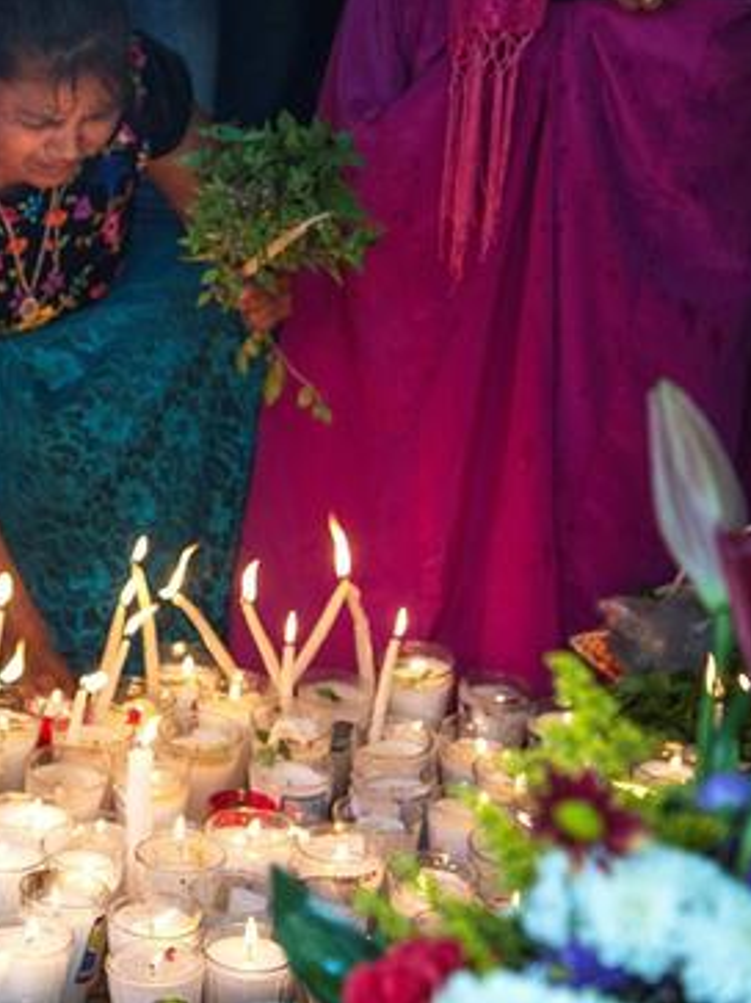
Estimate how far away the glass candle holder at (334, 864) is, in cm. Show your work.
Endpoints: (293, 864), (385, 864)
True size ≈ 11.0 cm
Size in the image = 385 - 293 = 92 px
Focal length ≈ 2360 px
Depth = focal length × true size / size in the image = 2360 × 11.0 / 92 = 282.2 cm
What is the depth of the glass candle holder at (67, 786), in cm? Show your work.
Endpoints: (28, 768), (103, 811)
True size ≈ 11.2 cm
Size in the image = √((103 - 28)² + (811 - 768)²) = 86 px
Depth = focal length × true size / size in the image = 2360 × 11.2 / 86 = 307.3 cm
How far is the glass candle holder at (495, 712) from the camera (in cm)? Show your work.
Endpoints: (457, 711), (536, 711)
True size ≈ 11.1 cm
Size in the image = 536 - 457 = 79 px
Depth = focal length × true size / size in the image = 2360 × 11.1 / 79 = 331.6 cm
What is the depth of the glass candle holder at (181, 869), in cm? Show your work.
Endpoints: (130, 864), (222, 864)
True size ≈ 10.8 cm
Size in the image = 222 - 130 = 92 px
Depth = focal length × true size / size in the image = 2360 × 10.8 / 92 = 277.0 cm
